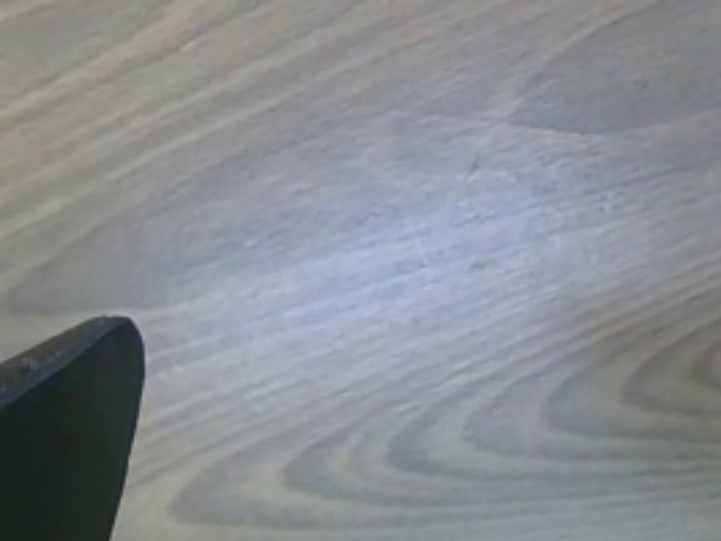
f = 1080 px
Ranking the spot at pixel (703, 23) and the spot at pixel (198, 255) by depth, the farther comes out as the spot at pixel (198, 255).
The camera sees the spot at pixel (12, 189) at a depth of 31.0 cm.
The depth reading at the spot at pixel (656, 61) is 23.2 cm.
